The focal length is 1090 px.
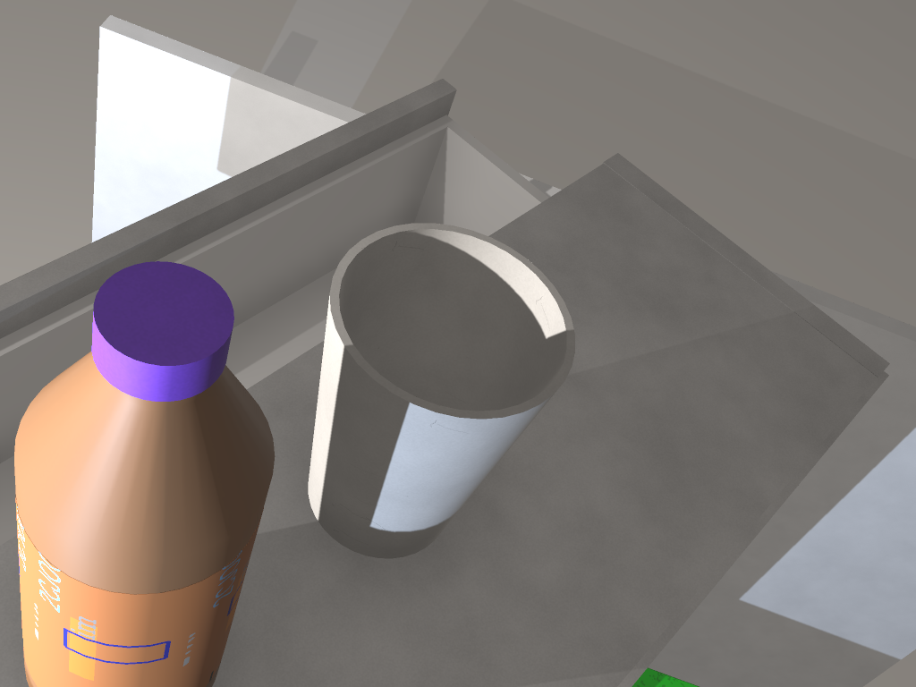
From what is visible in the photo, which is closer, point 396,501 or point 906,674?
point 396,501

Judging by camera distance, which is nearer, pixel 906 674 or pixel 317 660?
pixel 317 660

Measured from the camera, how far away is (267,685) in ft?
1.231

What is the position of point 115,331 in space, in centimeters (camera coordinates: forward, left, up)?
(23.2, 7.3, 0.3)

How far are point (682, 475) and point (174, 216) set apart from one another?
10.57 inches

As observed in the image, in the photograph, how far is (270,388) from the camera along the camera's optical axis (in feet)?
1.491

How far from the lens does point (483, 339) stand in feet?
1.327

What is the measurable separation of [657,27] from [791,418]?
10.047ft

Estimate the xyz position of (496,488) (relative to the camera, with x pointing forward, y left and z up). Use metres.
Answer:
(0.454, -0.016, -0.061)

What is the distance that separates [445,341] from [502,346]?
0.025 meters

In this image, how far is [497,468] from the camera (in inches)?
18.15

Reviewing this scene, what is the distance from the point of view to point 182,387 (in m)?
0.238

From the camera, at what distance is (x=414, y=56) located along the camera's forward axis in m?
2.928

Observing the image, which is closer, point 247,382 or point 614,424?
point 614,424

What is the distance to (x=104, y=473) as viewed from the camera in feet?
0.820

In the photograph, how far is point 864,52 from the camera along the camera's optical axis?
365.5 cm

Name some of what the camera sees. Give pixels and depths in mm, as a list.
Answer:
- bottle (139, 491): 252 mm

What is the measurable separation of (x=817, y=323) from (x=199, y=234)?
0.326 m
